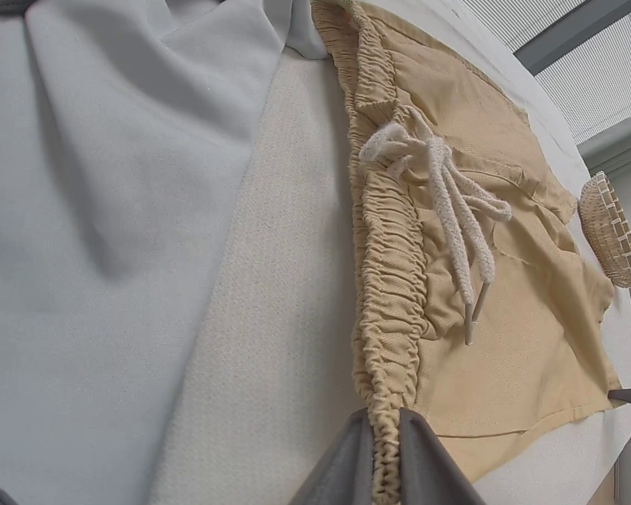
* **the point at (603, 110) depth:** 99 centimeters
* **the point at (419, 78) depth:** 19 centimeters
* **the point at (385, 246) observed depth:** 11 centimeters
